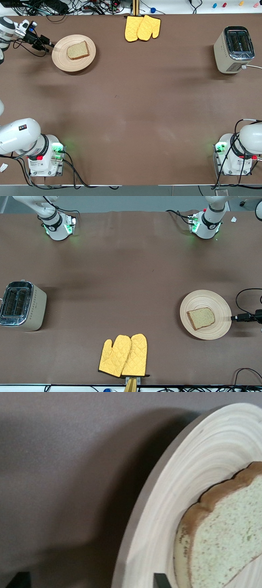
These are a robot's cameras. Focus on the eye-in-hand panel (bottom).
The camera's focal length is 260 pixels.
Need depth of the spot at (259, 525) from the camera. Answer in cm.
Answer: approx. 31.4cm
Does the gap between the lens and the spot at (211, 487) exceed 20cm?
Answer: yep
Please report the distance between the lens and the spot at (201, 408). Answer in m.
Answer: approx. 0.277m
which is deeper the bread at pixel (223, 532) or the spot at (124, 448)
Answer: the bread at pixel (223, 532)
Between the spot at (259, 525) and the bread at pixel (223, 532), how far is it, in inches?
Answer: approx. 3.1in
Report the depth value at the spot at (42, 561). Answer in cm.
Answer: approx. 16.9cm
